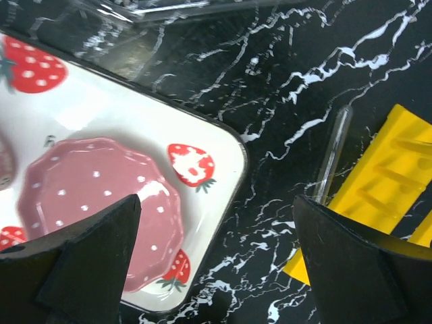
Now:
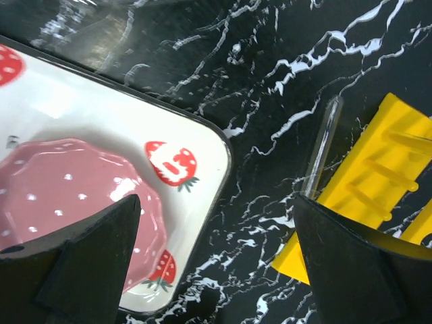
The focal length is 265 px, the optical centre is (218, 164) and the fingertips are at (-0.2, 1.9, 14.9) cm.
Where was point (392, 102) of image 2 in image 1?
[400, 112]
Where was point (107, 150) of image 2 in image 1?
[133, 150]
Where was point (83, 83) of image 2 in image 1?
[115, 88]
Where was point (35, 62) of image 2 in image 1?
[76, 70]
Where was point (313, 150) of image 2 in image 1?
[325, 156]
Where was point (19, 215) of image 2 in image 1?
[49, 209]
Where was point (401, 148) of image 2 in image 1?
[410, 154]
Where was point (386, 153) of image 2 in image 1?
[395, 160]
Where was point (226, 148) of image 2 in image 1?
[242, 152]
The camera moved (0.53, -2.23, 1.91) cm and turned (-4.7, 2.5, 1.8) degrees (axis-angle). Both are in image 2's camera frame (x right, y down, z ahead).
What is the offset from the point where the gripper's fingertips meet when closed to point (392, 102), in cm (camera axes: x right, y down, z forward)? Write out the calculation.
Match in image 1: (400, 112)
Lens distortion: small
With the camera's turn undone = (400, 112) rotated by (4.7, -2.5, -1.8) degrees = (385, 85)
Disparity in y = 85 - 102 = -17 px
Pixels from centre = 85 - 164 = -79 px
Depth = (focal length * move down - pixels from centre * move ahead) / disparity = (265 * (-2.23) - (-79) * 1.91) / (-17) = (-590.95 - (-150.89)) / (-17) = -440.06 / (-17) = 25.9 cm
Right of the camera: about 17.2 cm
Down from the camera: about -6.2 cm
Offset = (right, down, depth) - fingertips = (17.2, -6.2, 25.9) - (-0.2, 1.9, 14.9) = (17.4, -8.1, 11.0) cm
Between the fingers? no
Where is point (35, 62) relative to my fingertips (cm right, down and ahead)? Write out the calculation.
Match in image 1: (76, 70)
Lens distortion: small, but the shift is too small to rely on once the turn is undone
Depth: about 24.6 cm
Right of the camera: about -17.3 cm
Down from the camera: about -9.6 cm
Offset = (right, down, depth) - fingertips = (-17.3, -9.6, 24.6) - (-0.2, 1.9, 14.9) = (-17.1, -11.5, 9.7) cm
Between the fingers? no
